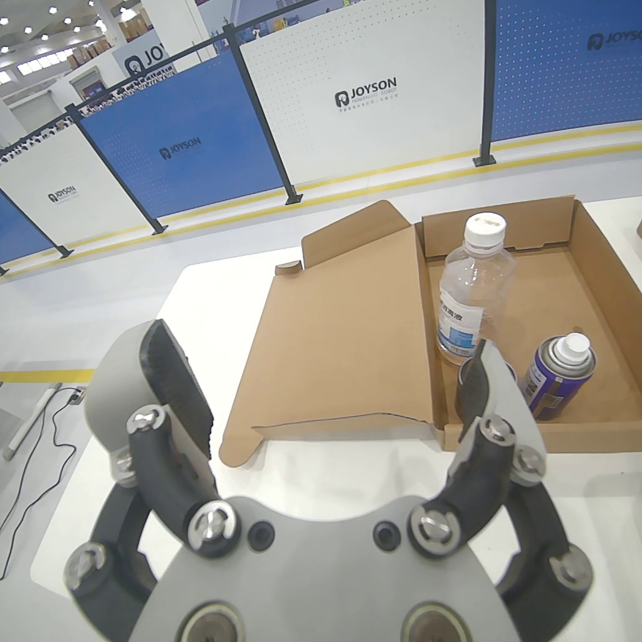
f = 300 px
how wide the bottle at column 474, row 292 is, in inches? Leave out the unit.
2.3
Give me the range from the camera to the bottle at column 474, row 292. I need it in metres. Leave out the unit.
0.262
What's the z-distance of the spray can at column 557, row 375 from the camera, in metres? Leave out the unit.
0.237
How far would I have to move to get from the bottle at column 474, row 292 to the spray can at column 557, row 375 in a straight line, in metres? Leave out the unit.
0.093
